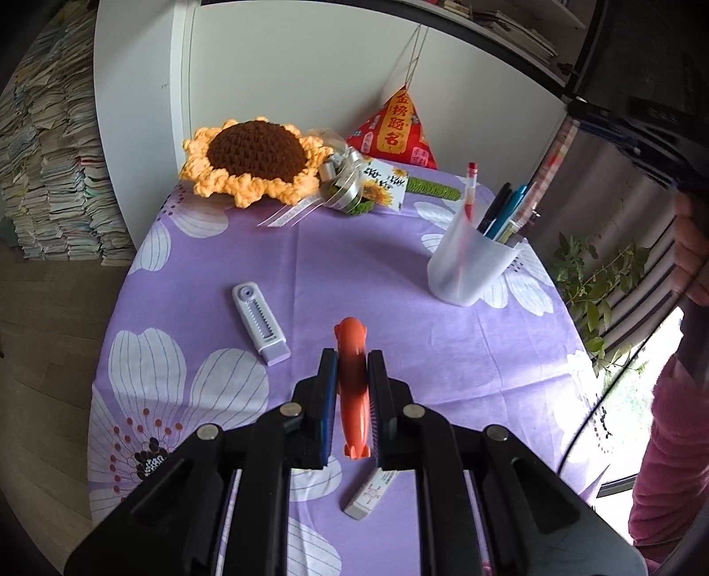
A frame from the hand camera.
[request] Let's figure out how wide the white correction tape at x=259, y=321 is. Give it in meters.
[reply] about 0.025 meters
